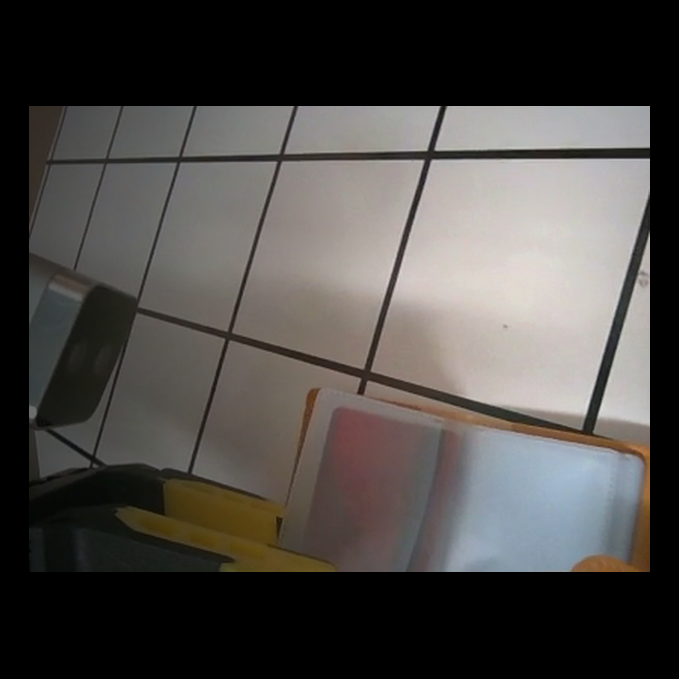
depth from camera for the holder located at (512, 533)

around 0.188 metres

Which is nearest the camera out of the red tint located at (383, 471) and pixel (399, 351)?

the red tint located at (383, 471)

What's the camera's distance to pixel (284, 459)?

around 0.279 metres

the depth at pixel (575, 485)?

around 0.179 metres

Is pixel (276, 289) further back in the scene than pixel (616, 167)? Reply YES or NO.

YES

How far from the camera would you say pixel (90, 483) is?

around 0.191 metres

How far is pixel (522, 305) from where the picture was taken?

around 0.218 metres

